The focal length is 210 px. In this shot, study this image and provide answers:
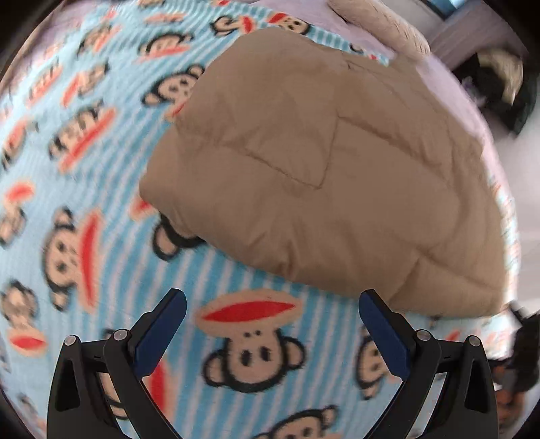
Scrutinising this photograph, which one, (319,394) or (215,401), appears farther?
(319,394)

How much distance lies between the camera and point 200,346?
4.64 inches

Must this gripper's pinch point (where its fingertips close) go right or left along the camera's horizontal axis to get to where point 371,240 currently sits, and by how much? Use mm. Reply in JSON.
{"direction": "right", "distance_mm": 65}

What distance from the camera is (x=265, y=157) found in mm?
126

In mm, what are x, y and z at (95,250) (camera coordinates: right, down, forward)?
(-129, 15, 111)

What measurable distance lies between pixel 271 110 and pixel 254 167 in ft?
0.161

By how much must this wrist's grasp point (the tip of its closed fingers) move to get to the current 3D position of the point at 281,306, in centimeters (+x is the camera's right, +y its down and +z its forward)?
(0.7, 2.0, 1.2)

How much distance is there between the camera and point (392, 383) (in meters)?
0.150

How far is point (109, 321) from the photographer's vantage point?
0.336 ft

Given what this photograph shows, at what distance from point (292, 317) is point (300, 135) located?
0.130 metres

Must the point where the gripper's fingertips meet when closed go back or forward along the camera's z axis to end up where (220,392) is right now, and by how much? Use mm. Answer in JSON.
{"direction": "back", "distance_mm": 20}

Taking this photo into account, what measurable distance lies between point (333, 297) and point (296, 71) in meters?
0.193

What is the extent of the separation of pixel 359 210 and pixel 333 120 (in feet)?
0.237

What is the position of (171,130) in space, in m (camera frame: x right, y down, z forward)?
(-0.071, -0.070, 0.123)

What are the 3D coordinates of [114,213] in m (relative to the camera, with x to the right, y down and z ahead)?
(-0.118, -0.013, 0.123)

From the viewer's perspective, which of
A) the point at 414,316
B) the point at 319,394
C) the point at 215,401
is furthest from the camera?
the point at 414,316

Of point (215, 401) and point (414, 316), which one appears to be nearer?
point (215, 401)

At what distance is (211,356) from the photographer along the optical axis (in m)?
0.118

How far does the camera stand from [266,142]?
12.8cm

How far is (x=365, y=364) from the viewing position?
5.83 inches

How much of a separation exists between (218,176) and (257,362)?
0.421 feet

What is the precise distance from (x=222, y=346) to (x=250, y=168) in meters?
0.119

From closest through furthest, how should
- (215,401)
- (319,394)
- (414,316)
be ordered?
(215,401), (319,394), (414,316)

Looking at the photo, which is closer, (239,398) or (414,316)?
(239,398)

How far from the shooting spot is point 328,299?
155 millimetres

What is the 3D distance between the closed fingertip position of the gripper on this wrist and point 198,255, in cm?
5.3

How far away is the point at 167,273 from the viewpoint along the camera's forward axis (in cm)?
12.5
